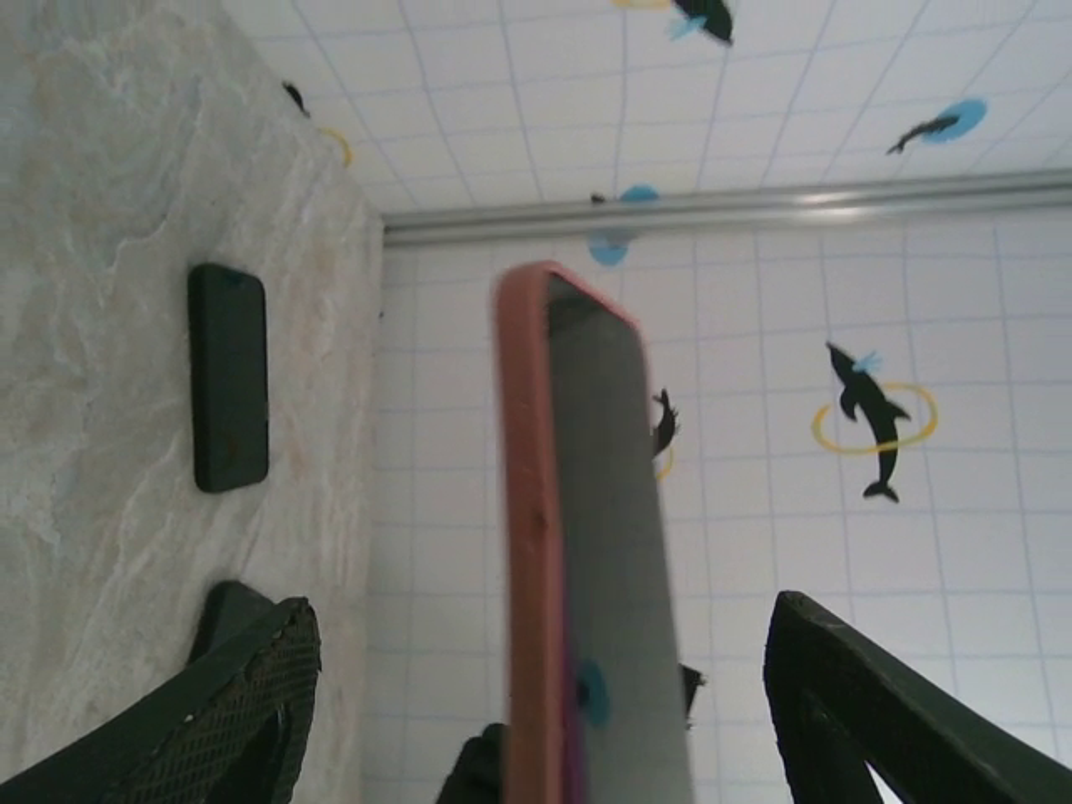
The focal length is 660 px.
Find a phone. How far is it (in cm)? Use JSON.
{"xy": [225, 297], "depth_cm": 43.4}
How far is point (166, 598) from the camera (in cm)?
38.3
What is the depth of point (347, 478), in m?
0.649
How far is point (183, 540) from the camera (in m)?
0.400
